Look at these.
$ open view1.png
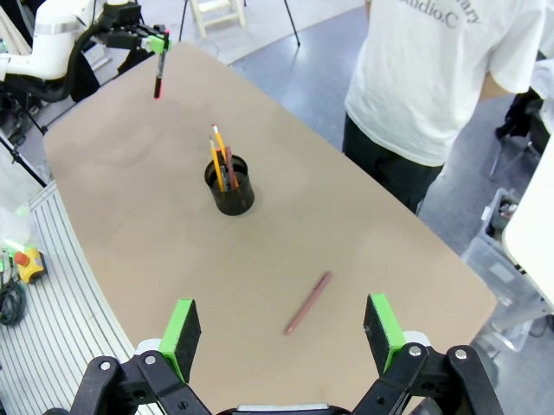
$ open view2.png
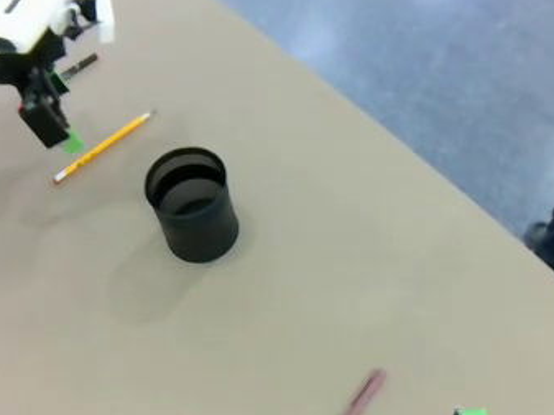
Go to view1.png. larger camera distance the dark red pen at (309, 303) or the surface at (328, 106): The surface at (328, 106)
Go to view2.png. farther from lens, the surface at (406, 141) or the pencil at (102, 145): The surface at (406, 141)
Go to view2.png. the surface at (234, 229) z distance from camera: 634 millimetres
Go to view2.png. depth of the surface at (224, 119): 740 millimetres
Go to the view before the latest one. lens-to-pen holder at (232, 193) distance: 566 millimetres
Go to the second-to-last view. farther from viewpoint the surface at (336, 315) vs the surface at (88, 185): The surface at (88, 185)
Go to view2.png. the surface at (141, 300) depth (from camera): 617 millimetres
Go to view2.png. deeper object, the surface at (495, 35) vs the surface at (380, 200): The surface at (495, 35)
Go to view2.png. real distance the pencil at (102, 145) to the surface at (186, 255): 205 millimetres
